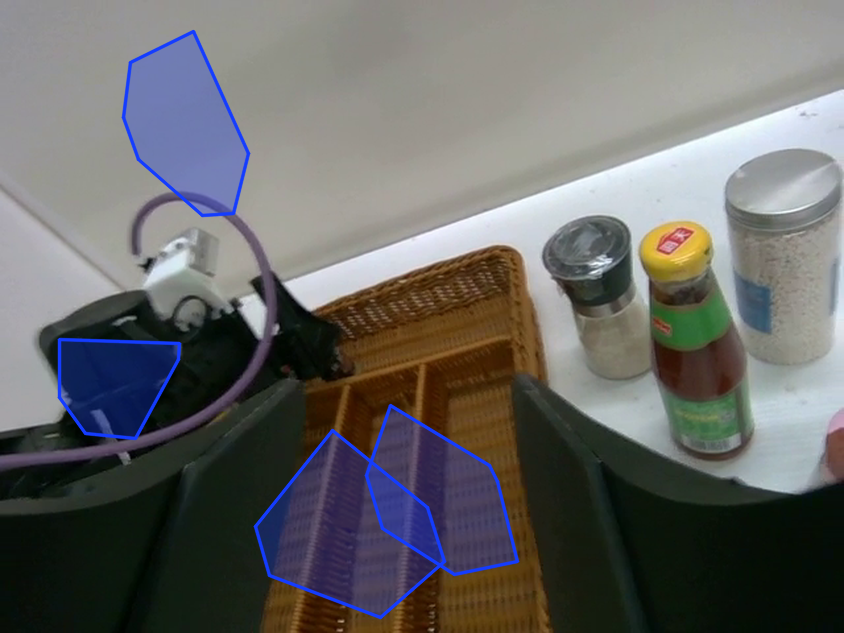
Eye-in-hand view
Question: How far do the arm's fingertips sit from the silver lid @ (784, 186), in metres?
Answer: 0.275 m

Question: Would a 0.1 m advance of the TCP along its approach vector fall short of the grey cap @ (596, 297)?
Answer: yes

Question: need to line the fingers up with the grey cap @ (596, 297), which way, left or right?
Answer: right

